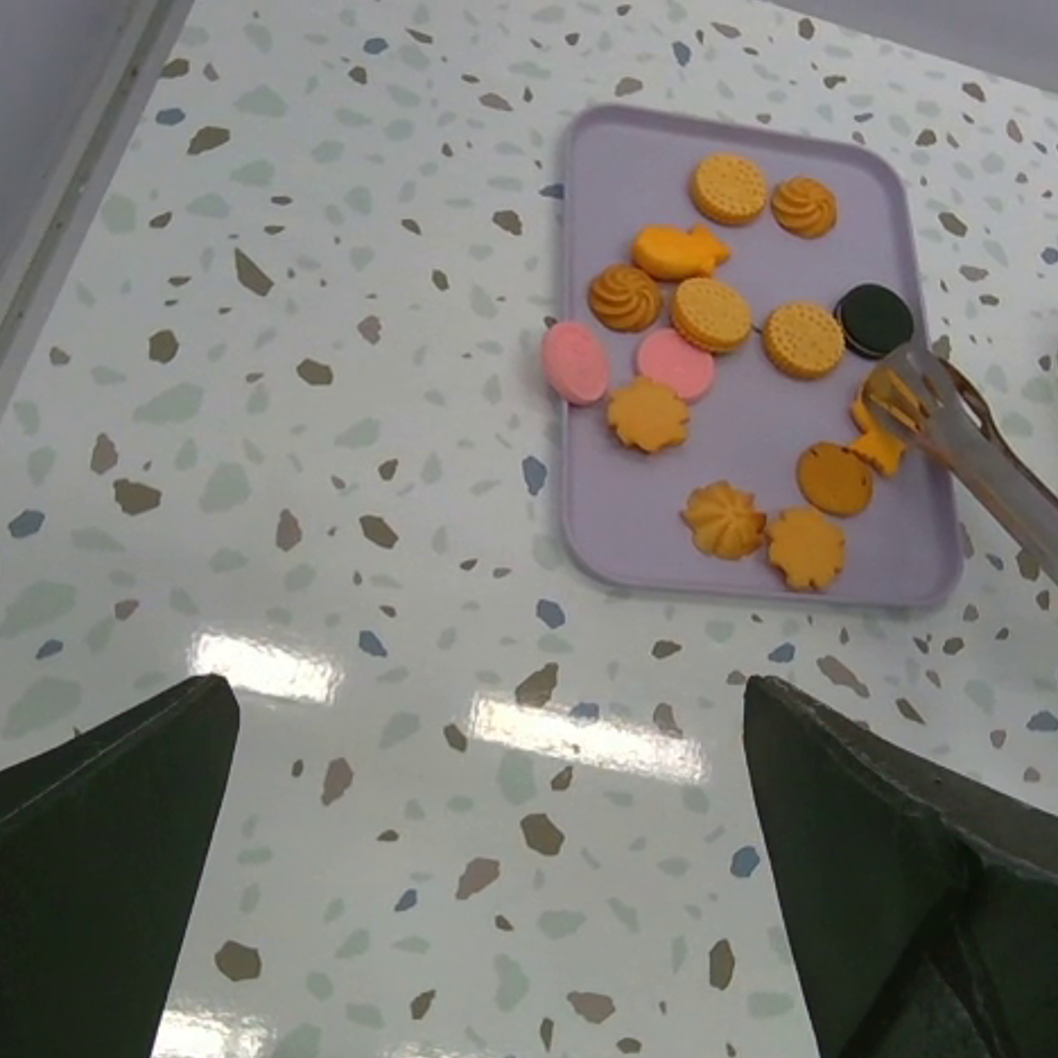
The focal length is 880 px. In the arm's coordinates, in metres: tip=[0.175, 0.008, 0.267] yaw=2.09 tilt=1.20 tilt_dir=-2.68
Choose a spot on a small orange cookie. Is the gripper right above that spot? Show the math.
Small orange cookie: at (647, 417)
Spot straight below the gripper: (413, 805)
Offset right in the image ≈ 0.111 m
Offset up in the image ≈ 0.194 m
Image right, in the arm's axes = (cos(yaw), sin(yaw)) = (cos(2.09), sin(2.09)) = (-0.496, 0.868)
Image up, in the arm's axes = (-sin(yaw), cos(yaw)) = (-0.868, -0.496)
Move = offset right × image right + offset up × image up = 0.111 × (-0.496, 0.868) + 0.194 × (-0.868, -0.496) = (-0.223, 0.000) m
New position = tip + move = (0.175, 0.008) + (-0.223, 0.000) = (-0.048, 0.008) m
Length of the move = √((-0.223)² + 0.000²) = 0.223 m
Lined up (within 0.02 m)? 0.223 ≥ 0.02, so no
